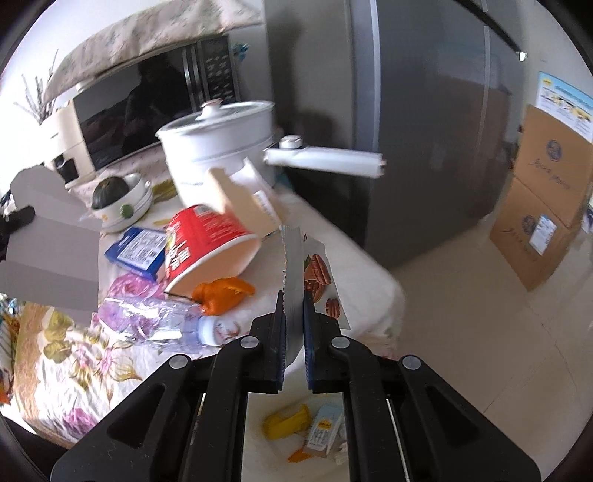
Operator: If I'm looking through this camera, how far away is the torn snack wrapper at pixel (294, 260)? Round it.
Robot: 12 cm
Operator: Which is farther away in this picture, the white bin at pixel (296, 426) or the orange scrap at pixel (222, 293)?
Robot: the white bin
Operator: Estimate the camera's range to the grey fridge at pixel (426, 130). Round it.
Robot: 36 cm
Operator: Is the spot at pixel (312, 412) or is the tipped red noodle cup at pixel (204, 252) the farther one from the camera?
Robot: the spot at pixel (312, 412)
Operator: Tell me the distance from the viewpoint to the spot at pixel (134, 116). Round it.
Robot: 41 cm
